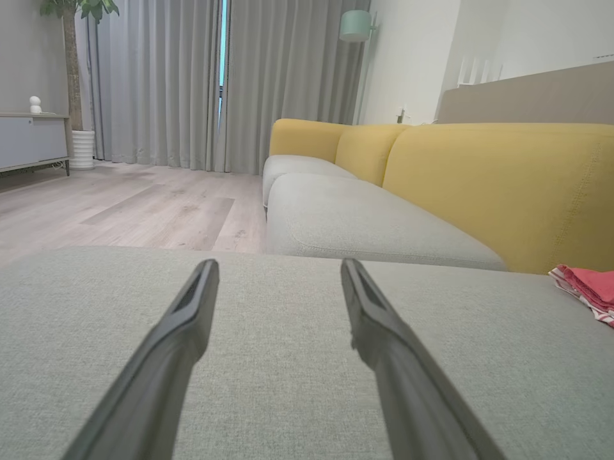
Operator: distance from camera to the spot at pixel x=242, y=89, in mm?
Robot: Around 3498 mm.
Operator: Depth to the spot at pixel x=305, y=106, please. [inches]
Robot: 142.9 in from the camera.
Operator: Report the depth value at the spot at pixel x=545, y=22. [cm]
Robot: It's about 153.4 cm away.
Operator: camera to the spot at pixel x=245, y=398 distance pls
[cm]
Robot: Approximately 22.7 cm.
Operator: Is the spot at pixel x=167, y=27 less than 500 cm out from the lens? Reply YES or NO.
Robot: YES
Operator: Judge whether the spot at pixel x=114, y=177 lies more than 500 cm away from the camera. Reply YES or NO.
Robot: NO
